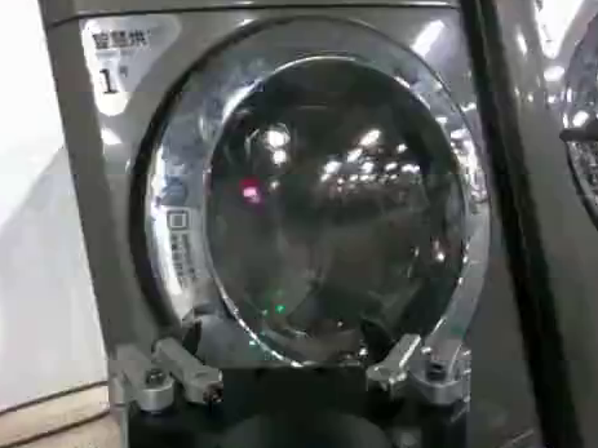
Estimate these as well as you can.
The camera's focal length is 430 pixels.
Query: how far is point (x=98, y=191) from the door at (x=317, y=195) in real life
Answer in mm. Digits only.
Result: 294
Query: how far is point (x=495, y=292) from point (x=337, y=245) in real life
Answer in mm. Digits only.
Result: 273
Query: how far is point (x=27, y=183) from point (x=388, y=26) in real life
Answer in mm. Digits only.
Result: 1000
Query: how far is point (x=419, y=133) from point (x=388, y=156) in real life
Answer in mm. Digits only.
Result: 55
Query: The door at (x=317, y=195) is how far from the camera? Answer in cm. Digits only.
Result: 62.1
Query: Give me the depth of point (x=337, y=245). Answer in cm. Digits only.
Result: 62.4
